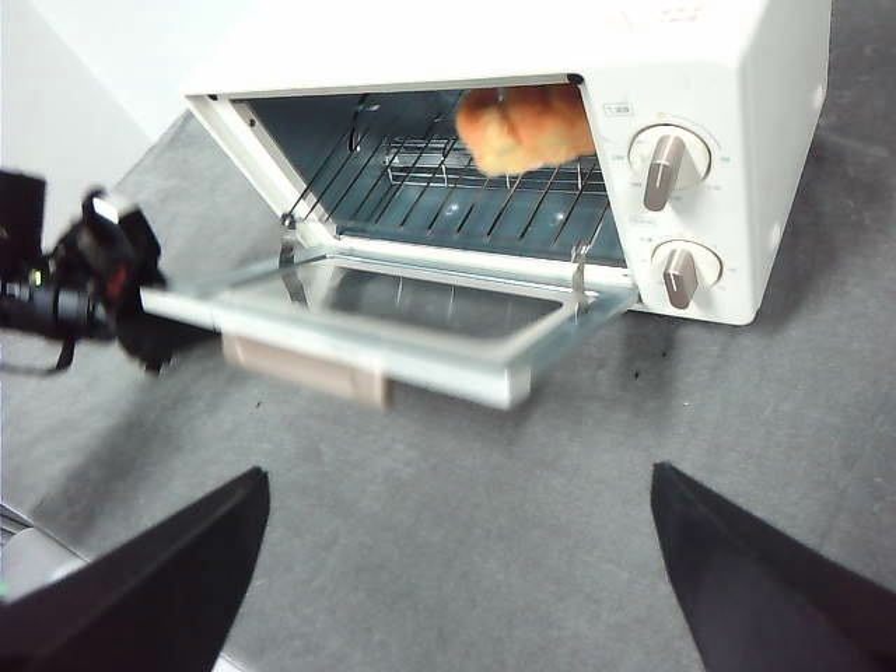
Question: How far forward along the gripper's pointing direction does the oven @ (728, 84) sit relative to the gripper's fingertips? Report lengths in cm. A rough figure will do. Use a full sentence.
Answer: The along-axis distance from the fingertips to the oven @ (728, 84) works out to 16cm.

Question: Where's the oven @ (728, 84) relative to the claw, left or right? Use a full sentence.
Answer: To center on the oven @ (728, 84), the arm must translate right.

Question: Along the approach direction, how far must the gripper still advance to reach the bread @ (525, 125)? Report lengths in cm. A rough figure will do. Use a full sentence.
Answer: The forward offset of the bread @ (525, 125) from the gripper's fingertips along the tool axis is 26cm.

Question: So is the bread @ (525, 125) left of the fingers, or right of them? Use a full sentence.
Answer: Aligning the TCP with the bread @ (525, 125) requires a shift to the right.

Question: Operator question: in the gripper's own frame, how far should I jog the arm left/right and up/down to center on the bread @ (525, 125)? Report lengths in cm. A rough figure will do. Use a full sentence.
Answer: To line the gripper up with the bread @ (525, 125) in its own frame, it should move 4cm to the right and 5cm up.

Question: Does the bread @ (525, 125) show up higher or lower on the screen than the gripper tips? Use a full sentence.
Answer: The bread @ (525, 125) is higher in the frame.

